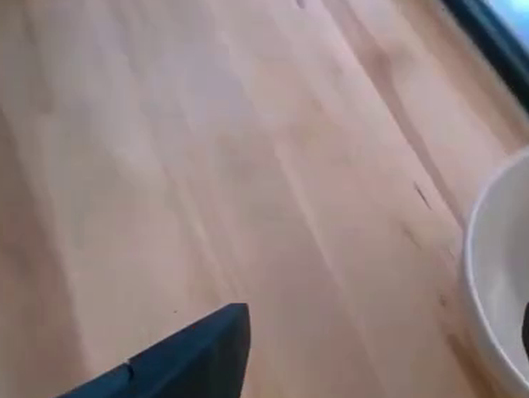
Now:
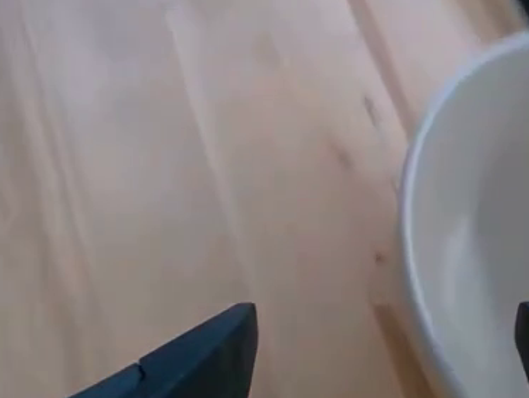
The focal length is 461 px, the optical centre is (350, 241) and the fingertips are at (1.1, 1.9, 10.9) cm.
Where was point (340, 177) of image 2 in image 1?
[405, 245]
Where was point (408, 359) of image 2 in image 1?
[474, 372]
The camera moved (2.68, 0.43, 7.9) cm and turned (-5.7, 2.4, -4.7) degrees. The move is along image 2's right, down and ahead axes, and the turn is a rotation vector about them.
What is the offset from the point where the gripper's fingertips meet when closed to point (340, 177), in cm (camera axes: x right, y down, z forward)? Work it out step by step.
Same point in image 1: (405, 245)
Lens distortion: small
With the camera's turn undone = (405, 245) rotated by (5.7, -2.4, 4.7) degrees = (387, 203)
Disparity in x = 387 − 340 = 47 px
Pixels from centre = 387 − 350 = 37 px
Depth = (focal length × move right − pixels from centre × move ahead) ÷ disparity = (461 × 2.68 − 37 × 7.9) ÷ 47 = (1235.48 − 292.3) ÷ 47 = 943.18 ÷ 47 = 20.1 cm
Right of the camera = (x − centre x) × depth ÷ focal length = (340 − 350) × 20.1 ÷ 461 = -0.4 cm
Down from the camera = (y − centre y) × depth ÷ focal length = (177 − 241) × 20.1 ÷ 461 = -2.8 cm
Offset = (right, down, depth) − fingertips = (-0.4, -2.8, 20.1) − (1.1, 1.9, 10.9) = (-1.5, -4.7, 9.2) cm
Would the fingertips close on that exact spot? no
